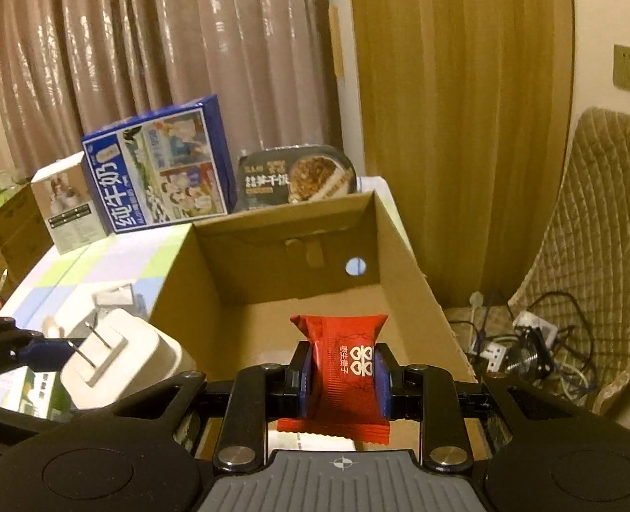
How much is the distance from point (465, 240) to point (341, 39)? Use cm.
~64.1 centimeters
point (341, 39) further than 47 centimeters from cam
yes
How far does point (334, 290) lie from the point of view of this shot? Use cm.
~45.3 centimeters
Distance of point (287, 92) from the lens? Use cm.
~138.1 centimeters
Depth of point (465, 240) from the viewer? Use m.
~0.831 meters
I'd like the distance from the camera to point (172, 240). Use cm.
~64.3 centimeters
